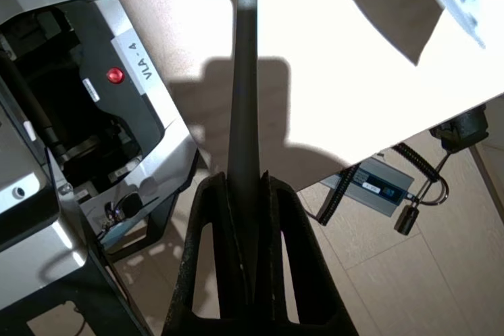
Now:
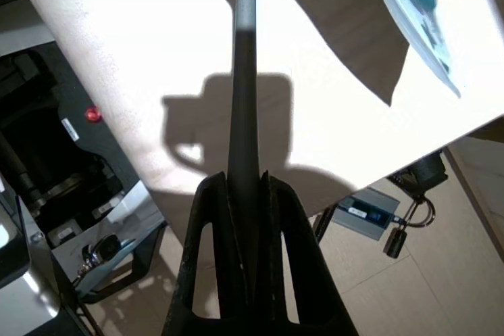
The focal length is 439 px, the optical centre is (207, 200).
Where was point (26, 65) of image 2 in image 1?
[48, 23]
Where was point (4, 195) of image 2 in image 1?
[35, 144]
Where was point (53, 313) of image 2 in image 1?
[80, 262]
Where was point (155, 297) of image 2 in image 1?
[164, 264]
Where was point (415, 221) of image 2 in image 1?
[427, 199]
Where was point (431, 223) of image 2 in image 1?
[444, 202]
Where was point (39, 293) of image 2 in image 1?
[67, 242]
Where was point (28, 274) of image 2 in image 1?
[56, 223]
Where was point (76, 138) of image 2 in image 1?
[97, 99]
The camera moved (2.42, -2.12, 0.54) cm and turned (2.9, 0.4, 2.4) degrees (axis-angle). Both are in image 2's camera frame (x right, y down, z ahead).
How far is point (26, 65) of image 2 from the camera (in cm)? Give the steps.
In image 1: (48, 23)
Lens distortion: small
Corrected for the turn = (48, 23) rotated by (-2.9, -0.4, -2.4) degrees = (41, 55)
Disparity in x = 41 − 26 = 15 px
Pixels from centre = 41 − 207 = -166 px
Depth = (focal length × move right − pixels from centre × move ahead) ÷ disparity = (439 × 2.42 − (-166) × 0.54) ÷ 15 = (1062.38 − (-89.64)) ÷ 15 = 1152.02 ÷ 15 = 76.8 cm
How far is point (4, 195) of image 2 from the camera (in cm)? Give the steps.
In image 1: (35, 144)
Lens distortion: small
Corrected for the turn = (35, 144) rotated by (-2.9, -0.4, -2.4) degrees = (31, 174)
Disparity in x = 31 − 4 = 27 px
Pixels from centre = 31 − 207 = -176 px
Depth = (focal length × move right − pixels from centre × move ahead) ÷ disparity = (439 × 2.42 − (-176) × 0.54) ÷ 27 = (1062.38 − (-95.04)) ÷ 27 = 1157.42 ÷ 27 = 42.9 cm
